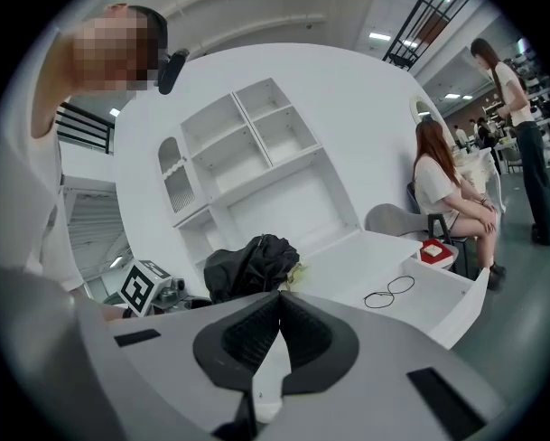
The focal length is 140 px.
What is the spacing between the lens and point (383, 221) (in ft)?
2.680

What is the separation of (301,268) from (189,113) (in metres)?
1.507

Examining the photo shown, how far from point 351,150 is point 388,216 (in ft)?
1.836

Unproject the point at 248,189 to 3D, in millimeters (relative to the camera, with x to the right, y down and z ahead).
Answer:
(-159, -189, 808)

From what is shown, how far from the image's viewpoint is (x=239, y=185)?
687mm

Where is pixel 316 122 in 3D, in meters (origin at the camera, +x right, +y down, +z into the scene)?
(0.311, -0.749, 0.885)

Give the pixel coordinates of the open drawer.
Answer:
(471, 300)

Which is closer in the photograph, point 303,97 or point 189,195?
point 189,195

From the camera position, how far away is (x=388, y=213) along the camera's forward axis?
2.673 ft

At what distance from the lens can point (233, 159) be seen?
0.922 meters

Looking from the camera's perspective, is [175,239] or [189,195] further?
[175,239]

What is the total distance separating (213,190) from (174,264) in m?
0.768

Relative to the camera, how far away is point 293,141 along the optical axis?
89.2cm

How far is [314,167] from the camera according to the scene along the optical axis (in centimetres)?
89.1

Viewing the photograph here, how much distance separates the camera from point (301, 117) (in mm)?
653

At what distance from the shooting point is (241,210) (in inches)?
37.11

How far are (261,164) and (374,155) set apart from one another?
87.6 centimetres

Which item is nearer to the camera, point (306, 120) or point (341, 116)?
point (306, 120)

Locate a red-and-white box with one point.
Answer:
[435,253]
